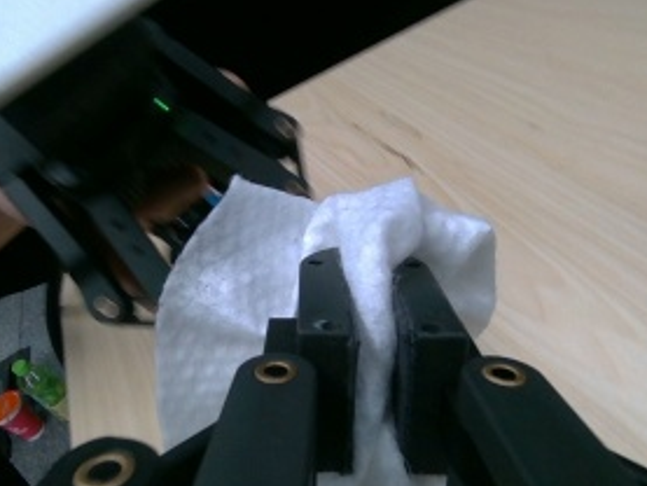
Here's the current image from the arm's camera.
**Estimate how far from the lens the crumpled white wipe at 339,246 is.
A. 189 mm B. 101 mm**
B

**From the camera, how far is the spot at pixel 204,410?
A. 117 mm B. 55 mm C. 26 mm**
A

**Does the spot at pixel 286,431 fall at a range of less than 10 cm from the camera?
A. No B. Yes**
B

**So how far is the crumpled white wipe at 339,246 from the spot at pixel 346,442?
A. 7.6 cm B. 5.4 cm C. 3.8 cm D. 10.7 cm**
C

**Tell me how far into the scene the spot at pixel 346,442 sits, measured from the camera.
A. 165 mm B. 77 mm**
B

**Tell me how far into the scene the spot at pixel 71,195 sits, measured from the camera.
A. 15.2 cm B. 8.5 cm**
A

